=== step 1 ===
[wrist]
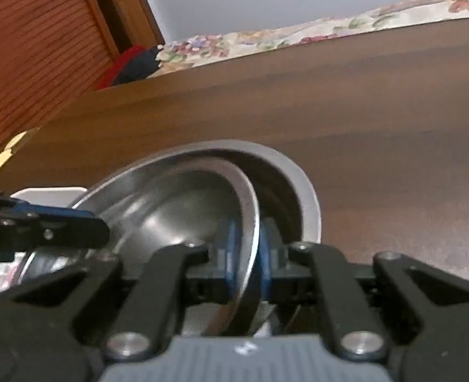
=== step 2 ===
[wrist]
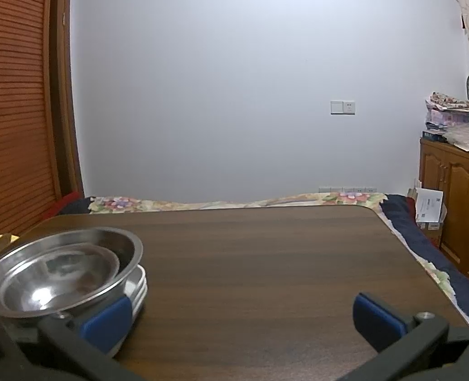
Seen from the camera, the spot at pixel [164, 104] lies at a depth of 88.1 in.
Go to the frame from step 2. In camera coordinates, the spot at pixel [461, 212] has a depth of 59.8 in.
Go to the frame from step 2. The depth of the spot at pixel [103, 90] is 89.1 in.
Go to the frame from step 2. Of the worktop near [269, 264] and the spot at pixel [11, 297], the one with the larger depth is the worktop near [269, 264].
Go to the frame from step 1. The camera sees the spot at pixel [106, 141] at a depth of 17.6 in.
